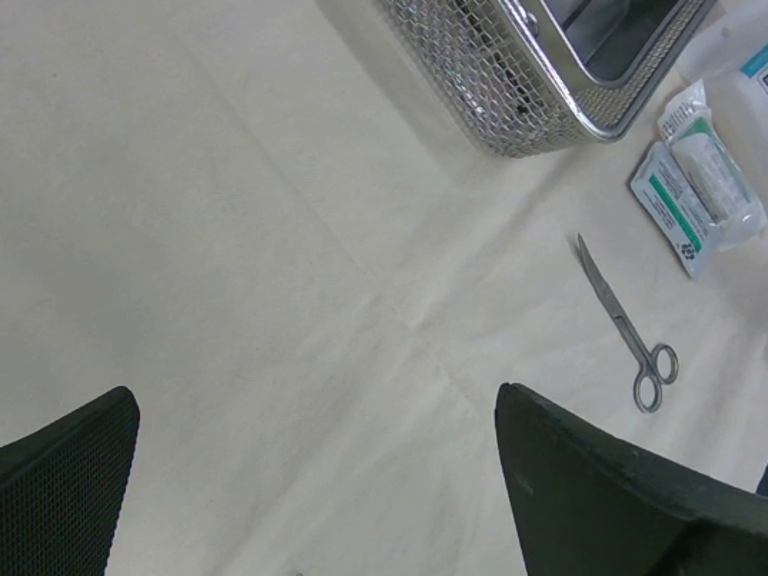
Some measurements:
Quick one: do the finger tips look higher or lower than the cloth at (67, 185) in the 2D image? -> Lower.
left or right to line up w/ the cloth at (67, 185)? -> Left.
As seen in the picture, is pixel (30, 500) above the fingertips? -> No.
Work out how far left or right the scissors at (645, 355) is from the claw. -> Right by 22 cm.
